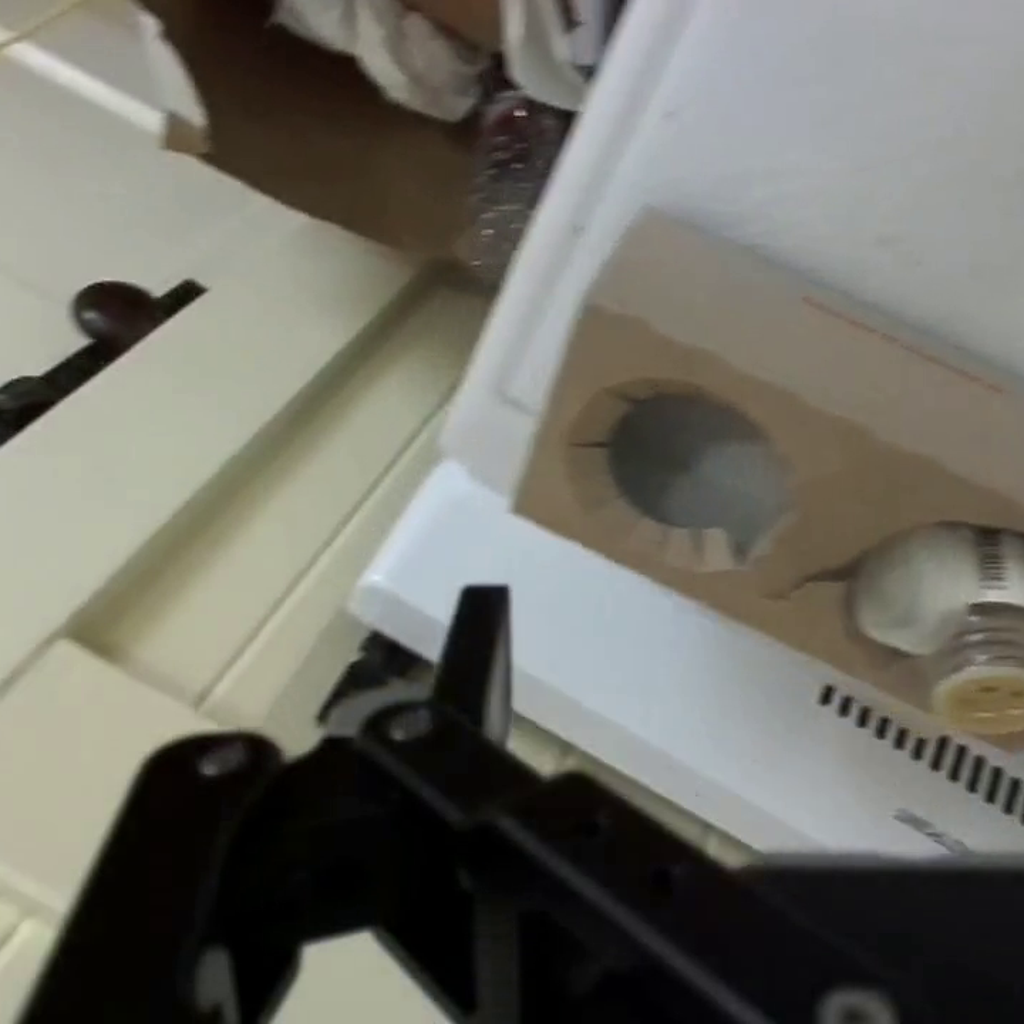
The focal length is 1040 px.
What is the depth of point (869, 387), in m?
0.344
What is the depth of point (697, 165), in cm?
37.6
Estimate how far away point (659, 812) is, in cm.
52.9
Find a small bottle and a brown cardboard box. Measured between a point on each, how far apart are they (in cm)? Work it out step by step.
Small bottle: pixel (963, 595), depth ≈ 34.3 cm
Brown cardboard box: pixel (913, 443), depth ≈ 33.0 cm
Difference in the image plane ≈ 5.3 cm
Depth difference = 34.3 - 33.0 = 1.3 cm
Straight-line distance = √(difference in the image plane² + depth difference²) = √(5.3² + 1.3²) = 5.5 cm
